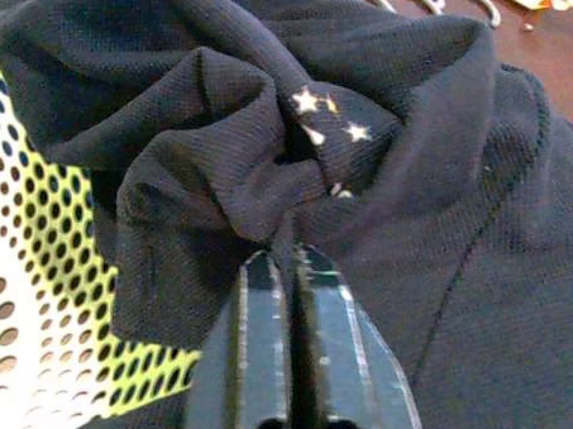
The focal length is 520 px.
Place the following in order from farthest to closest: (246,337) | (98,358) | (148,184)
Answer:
(98,358) → (148,184) → (246,337)

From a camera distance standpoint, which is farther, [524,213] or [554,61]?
[554,61]

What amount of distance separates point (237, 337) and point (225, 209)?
2.7cm

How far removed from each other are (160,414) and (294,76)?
0.207 ft

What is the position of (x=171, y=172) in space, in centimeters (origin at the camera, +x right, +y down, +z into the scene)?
(-2.3, -0.8, 9.9)

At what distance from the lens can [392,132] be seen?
99 mm

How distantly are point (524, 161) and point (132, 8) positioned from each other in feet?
0.290

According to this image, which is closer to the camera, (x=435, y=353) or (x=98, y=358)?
(x=435, y=353)

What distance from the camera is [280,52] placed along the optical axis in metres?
0.098

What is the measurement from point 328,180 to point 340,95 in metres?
0.018

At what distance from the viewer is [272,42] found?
0.099 m

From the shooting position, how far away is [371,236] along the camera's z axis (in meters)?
0.106

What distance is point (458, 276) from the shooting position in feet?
0.360

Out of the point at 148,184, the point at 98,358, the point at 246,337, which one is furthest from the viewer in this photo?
the point at 98,358

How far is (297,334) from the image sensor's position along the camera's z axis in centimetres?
7.8

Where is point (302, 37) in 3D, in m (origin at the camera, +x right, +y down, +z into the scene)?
(0.004, -0.040, 0.116)

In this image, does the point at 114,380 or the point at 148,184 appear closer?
the point at 148,184

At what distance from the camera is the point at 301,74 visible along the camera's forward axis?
0.323 feet

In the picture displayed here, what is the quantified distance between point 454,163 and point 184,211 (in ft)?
0.183

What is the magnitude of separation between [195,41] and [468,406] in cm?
8.9

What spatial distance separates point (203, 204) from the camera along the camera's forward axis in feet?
0.326

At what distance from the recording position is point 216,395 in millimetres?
66

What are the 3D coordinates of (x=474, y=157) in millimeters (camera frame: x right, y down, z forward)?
(38, -12, 108)
